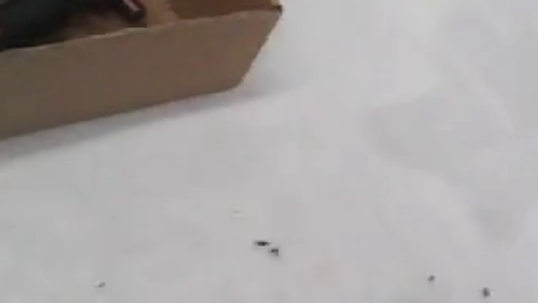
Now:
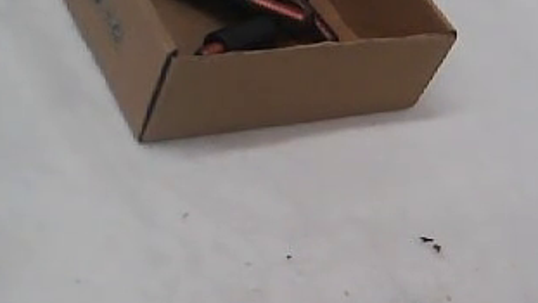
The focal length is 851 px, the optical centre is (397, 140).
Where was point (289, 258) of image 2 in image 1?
[102, 287]
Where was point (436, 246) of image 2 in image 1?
[274, 250]
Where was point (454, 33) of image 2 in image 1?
[279, 8]
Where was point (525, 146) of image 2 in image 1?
[362, 118]
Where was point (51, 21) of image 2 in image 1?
out of view
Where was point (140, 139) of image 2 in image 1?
out of view
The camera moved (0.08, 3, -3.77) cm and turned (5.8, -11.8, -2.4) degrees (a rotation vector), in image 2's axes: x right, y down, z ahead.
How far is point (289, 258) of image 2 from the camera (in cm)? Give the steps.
In image 1: (102, 287)
Lens distortion: small
Corrected for the turn = (102, 287) rotated by (-5.8, 11.8, 2.4) degrees = (276, 360)
Shift in y = 360 - 258 = 102 px
Pixels from centre = 360 - 140 = 220 px
Depth = (focal length × move down - pixels from centre × move ahead) / shift = (851 × 3 - 220 × (-3.77)) / 102 = (2553 - (-829.4)) / 102 = 3382.4 / 102 = 33.2 cm
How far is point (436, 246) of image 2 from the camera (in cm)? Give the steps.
In image 1: (274, 250)
Lens distortion: small
Corrected for the turn = (274, 250) rotated by (-5.8, 11.8, 2.4) degrees = (443, 336)
Shift in y = 336 - 246 = 90 px
Pixels from centre = 336 - 140 = 196 px
Depth = (focal length × move down - pixels from centre × move ahead) / shift = (851 × 3 - 196 × (-3.77)) / 90 = (2553 - (-738.92)) / 90 = 3291.92 / 90 = 36.6 cm
